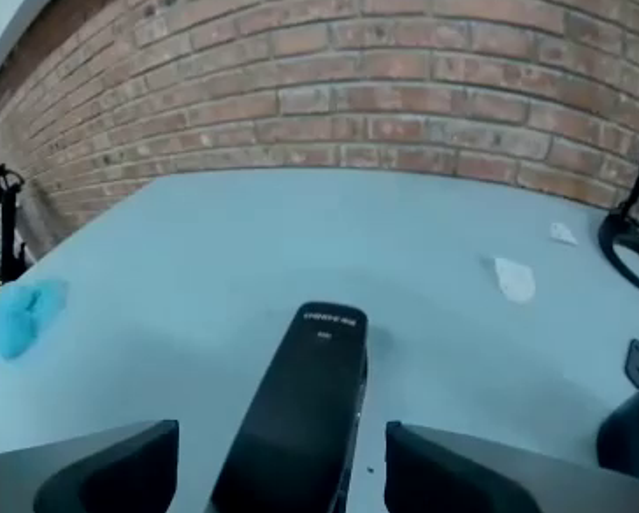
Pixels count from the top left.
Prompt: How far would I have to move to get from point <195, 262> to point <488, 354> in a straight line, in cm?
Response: 34.1 centimetres or so.

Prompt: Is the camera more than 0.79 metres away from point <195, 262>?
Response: Nope

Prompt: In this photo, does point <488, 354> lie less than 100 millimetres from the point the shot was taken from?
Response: Nope

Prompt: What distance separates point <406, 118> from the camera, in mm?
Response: I'd say 489 millimetres.

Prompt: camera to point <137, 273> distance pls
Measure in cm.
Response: Looks like 31.9 centimetres.

